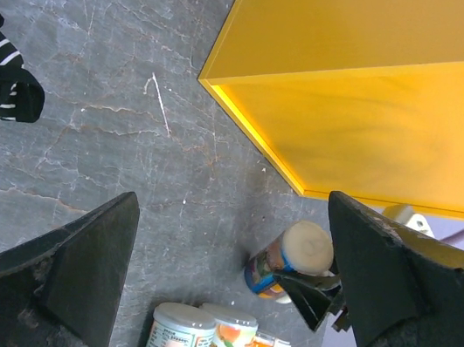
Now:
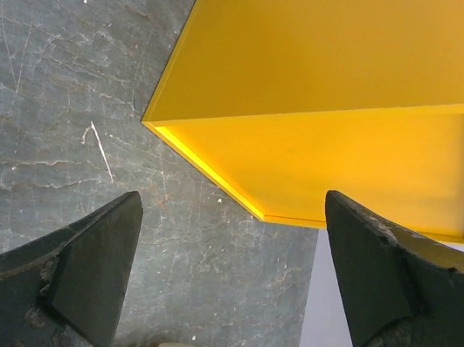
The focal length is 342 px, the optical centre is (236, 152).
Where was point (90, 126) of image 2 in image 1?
[151, 77]
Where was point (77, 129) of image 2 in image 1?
[140, 78]
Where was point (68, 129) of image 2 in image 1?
[132, 77]
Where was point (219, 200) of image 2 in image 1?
[263, 170]
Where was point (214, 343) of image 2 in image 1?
[251, 310]
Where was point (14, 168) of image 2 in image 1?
[83, 110]
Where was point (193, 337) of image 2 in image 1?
[232, 302]
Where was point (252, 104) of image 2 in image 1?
[320, 60]
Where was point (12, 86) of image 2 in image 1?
[85, 27]
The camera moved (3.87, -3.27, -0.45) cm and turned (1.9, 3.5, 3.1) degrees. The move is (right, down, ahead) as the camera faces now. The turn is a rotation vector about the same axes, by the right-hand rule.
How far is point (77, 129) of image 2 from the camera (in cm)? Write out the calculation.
In image 1: (140, 78)
Lens distortion: small
Corrected for the turn = (140, 78) rotated by (-1.9, -3.5, -3.1) degrees = (114, 94)
Parallax in x = 114 - 77 = 37 px
Pixels from centre = 114 - 236 = -122 px
Depth = (focal length * move right - pixels from centre * move ahead) / parallax = (342 * 3.87 - (-122) * (-0.45)) / 37 = (1323.54 - 54.9) / 37 = 1268.64 / 37 = 34.3 cm
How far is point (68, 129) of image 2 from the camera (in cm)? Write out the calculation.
In image 1: (132, 77)
Lens distortion: small
Corrected for the turn = (132, 77) rotated by (-1.9, -3.5, -3.1) degrees = (106, 94)
Parallax in x = 106 - 68 = 38 px
Pixels from centre = 106 - 236 = -130 px
Depth = (focal length * move right - pixels from centre * move ahead) / parallax = (342 * 3.87 - (-130) * (-0.45)) / 38 = (1323.54 - 58.5) / 38 = 1265.04 / 38 = 33.3 cm
